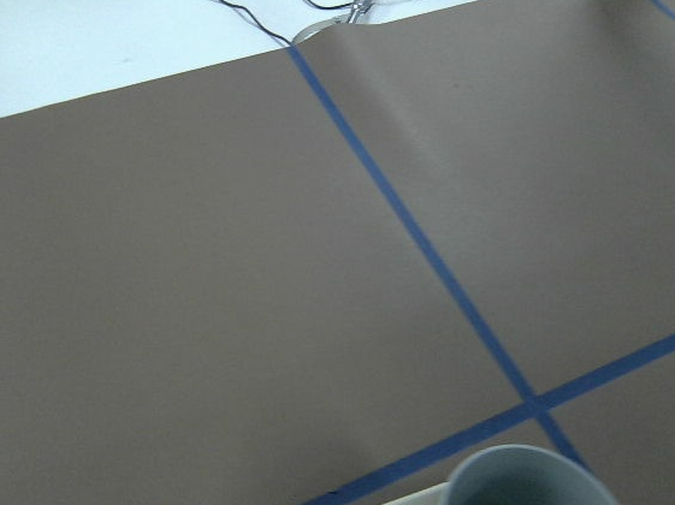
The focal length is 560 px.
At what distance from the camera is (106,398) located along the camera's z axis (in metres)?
0.34

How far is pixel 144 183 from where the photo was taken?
44.5cm

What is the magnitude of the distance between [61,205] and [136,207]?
5.8 cm

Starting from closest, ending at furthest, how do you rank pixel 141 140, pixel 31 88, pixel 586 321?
pixel 586 321
pixel 141 140
pixel 31 88

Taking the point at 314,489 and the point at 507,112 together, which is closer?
the point at 314,489

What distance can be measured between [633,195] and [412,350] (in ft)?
0.76

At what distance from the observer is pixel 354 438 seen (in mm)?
328

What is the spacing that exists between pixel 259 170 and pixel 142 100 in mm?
140

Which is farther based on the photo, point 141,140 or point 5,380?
point 141,140

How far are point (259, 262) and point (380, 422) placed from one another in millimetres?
143

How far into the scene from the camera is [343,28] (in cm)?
56.4

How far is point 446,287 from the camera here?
0.39 m

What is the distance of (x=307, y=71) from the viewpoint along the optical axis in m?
0.53

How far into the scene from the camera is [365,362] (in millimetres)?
357

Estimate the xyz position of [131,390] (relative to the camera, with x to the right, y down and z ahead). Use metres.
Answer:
(-0.128, 0.086, 0.343)

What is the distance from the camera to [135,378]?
0.35 meters

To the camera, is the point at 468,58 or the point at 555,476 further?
the point at 468,58

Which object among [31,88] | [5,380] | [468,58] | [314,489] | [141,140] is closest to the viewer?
[314,489]

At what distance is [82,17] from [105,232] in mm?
493

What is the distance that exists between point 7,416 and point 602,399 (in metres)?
0.36

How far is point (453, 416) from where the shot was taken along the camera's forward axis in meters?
0.34

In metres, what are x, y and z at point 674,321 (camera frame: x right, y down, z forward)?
(0.227, 0.047, 0.379)

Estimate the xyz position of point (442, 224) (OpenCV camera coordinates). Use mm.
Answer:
(79, -21, 426)
